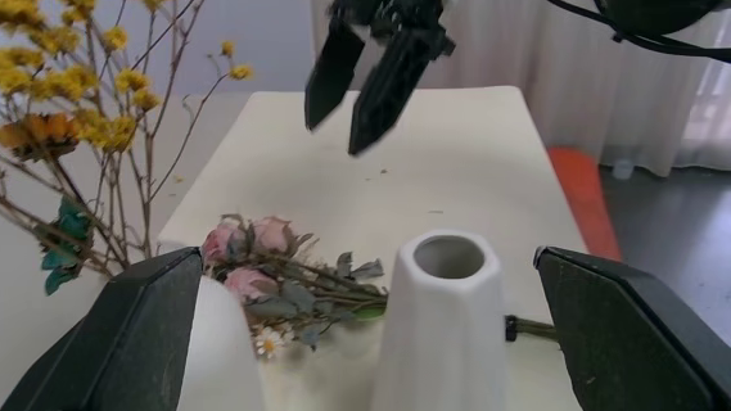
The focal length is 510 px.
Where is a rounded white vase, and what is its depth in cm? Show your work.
Position in the image: (438, 401)
Edges: (379, 358), (505, 376)
Size in the image = sqrt((505 - 379)^2 + (376 - 358)^2) = 127 px
Actual size ≈ 5.8 cm
Depth = focal length * actual size / size in the image = 510 * 5.8 / 127 = 23.3 cm
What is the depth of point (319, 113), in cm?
33.6
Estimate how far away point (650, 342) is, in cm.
6.7
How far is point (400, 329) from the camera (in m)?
0.221
